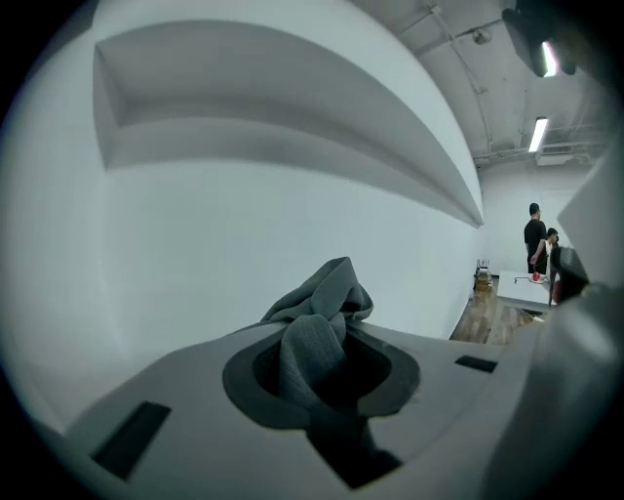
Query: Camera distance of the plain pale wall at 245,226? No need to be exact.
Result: Depth: 224 millimetres.
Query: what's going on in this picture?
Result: a fisheye view of a pale room with a twisted grey cloth in front of a dark cutout shape on a light surface, and a couple of people near a white table off to the right.
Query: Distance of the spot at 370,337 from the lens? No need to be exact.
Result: About 74 millimetres from the camera.
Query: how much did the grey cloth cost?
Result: can't tell its price from a photo.
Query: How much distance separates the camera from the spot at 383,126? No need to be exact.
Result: It's roughly 293 millimetres from the lens.
